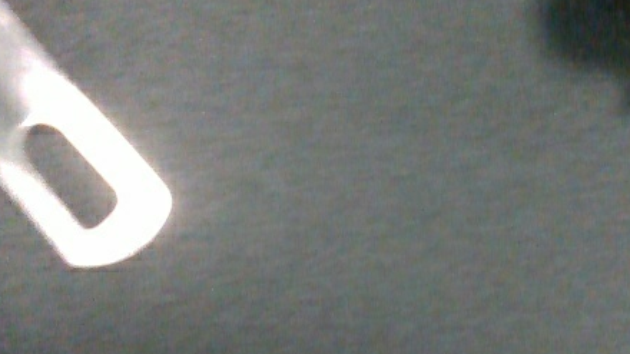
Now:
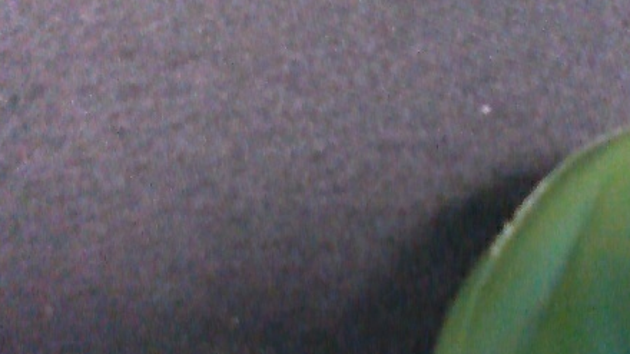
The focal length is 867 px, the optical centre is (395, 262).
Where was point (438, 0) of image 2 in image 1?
out of view
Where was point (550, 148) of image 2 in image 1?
out of view
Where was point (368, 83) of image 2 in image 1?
out of view
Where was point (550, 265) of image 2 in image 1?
out of view
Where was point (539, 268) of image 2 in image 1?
out of view
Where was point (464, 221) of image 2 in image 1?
out of view
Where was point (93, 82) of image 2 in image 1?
out of view
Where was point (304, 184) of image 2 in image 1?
out of view
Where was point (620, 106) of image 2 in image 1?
out of view
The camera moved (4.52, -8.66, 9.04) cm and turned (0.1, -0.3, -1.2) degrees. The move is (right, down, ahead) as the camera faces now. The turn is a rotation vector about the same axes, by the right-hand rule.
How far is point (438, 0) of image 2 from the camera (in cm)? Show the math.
In image 1: out of view, so can't triangulate
Depth: about 10.3 cm
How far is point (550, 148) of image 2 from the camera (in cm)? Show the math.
In image 1: out of view, so can't triangulate
Depth: about 10.3 cm
